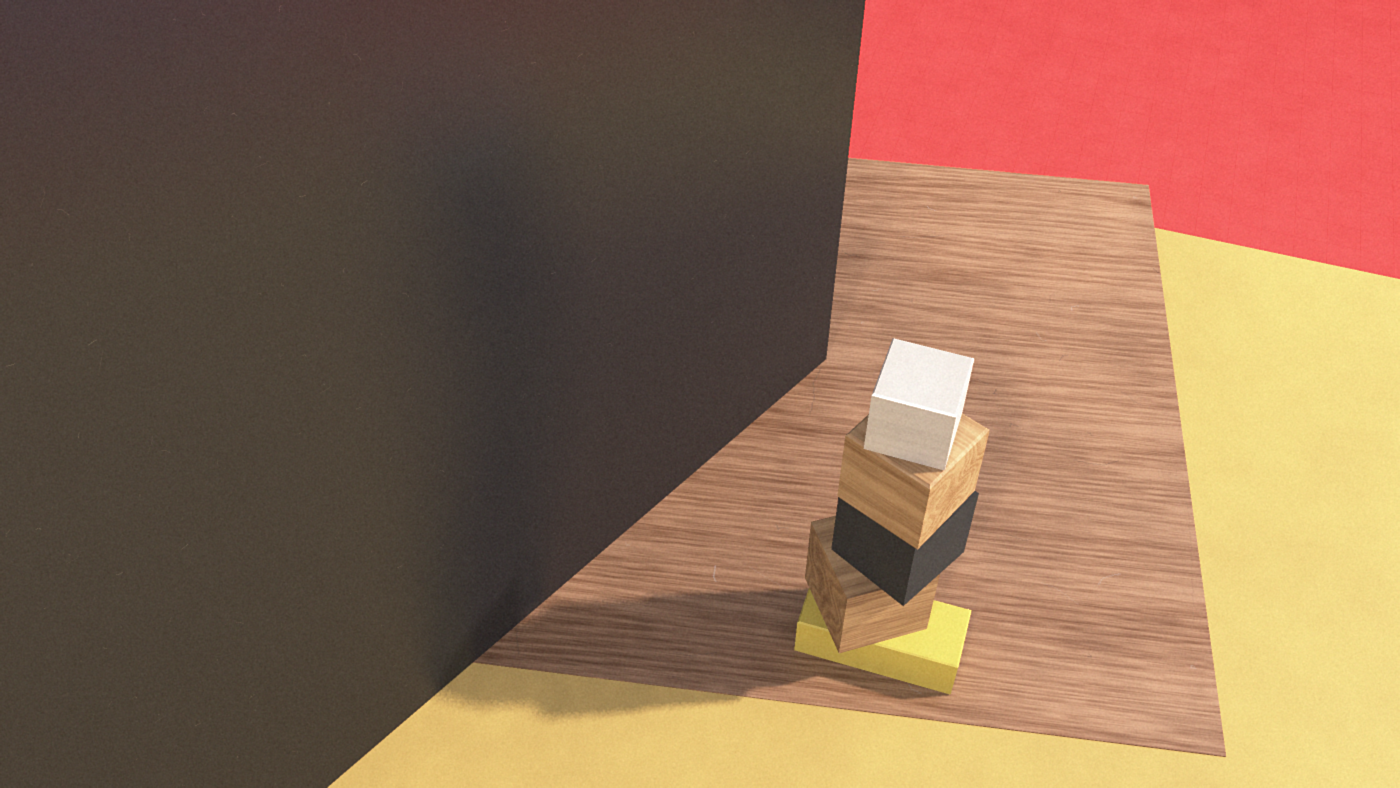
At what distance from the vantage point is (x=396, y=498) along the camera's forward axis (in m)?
0.416

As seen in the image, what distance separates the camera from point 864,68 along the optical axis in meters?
2.117

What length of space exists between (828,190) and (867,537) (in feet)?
0.487

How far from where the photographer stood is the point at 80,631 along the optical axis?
1.121ft

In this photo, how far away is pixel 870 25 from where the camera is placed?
219.8 cm

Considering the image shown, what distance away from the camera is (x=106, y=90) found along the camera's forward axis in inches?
10.68

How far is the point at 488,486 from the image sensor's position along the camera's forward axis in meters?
0.452

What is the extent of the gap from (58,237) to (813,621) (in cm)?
29.8

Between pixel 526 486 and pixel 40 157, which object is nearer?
pixel 40 157

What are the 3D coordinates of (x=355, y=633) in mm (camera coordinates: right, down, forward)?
(-110, 76, 436)

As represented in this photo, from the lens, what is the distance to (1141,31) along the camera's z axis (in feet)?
7.197

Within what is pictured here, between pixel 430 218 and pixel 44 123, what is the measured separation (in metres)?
0.113

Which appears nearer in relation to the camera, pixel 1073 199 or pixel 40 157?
pixel 40 157

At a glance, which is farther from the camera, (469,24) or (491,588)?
(491,588)

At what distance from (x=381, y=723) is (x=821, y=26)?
0.284 metres

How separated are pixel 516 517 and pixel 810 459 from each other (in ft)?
0.482

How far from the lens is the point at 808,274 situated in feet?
1.818

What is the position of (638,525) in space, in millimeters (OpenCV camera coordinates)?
(-25, 53, 548)

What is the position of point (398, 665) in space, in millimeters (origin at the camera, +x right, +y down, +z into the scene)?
(-102, 92, 465)

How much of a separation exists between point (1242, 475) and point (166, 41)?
456 millimetres

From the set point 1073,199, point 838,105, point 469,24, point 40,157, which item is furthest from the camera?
point 1073,199

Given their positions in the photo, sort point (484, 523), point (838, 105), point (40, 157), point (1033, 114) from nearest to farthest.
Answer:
1. point (40, 157)
2. point (484, 523)
3. point (838, 105)
4. point (1033, 114)

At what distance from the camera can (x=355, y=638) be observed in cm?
43.7
